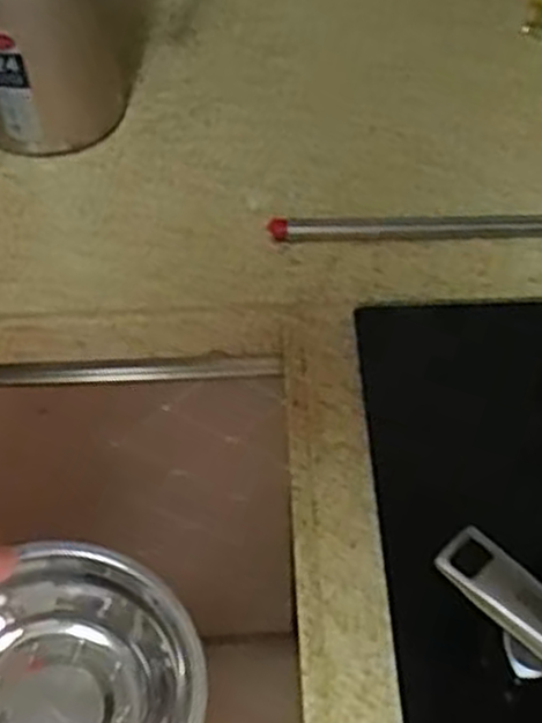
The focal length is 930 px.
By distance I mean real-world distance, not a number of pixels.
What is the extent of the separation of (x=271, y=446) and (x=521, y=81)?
18.17 inches

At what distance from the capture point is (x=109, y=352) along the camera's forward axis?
78.8 centimetres

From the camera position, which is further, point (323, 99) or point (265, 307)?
point (323, 99)

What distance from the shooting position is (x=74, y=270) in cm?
82.4

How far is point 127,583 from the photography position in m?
0.490

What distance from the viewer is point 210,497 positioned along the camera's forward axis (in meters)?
1.041

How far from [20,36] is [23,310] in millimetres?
232

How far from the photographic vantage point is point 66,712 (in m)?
0.493

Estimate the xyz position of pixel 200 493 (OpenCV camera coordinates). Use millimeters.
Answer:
(-76, 147, 1032)

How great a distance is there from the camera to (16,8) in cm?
82.4

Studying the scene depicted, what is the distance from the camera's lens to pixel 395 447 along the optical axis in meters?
0.818

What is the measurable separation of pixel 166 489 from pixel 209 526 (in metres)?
0.105

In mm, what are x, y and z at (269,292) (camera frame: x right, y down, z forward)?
(1, -57, 800)

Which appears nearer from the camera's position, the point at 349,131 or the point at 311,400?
the point at 311,400

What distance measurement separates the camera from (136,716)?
491mm

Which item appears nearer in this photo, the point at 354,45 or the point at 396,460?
the point at 396,460

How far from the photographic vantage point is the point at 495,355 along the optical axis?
76.3cm

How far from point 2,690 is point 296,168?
573mm

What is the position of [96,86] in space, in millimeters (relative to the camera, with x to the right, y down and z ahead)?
(-156, -250, 902)

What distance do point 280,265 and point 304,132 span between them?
0.640 feet

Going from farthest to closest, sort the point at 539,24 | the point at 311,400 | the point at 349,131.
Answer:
the point at 539,24, the point at 349,131, the point at 311,400

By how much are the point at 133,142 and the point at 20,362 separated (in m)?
0.263

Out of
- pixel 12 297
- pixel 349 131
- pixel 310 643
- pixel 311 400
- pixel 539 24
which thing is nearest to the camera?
pixel 310 643
